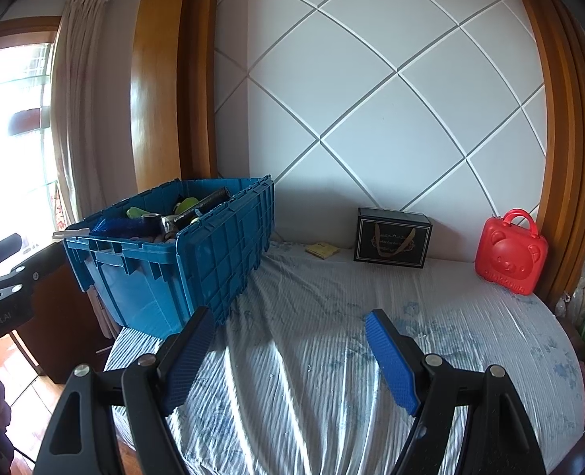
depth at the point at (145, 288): 16.5 inches
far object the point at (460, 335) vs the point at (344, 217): the point at (344, 217)
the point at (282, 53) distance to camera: 30.4 inches
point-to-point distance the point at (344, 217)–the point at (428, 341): 23.5 inches
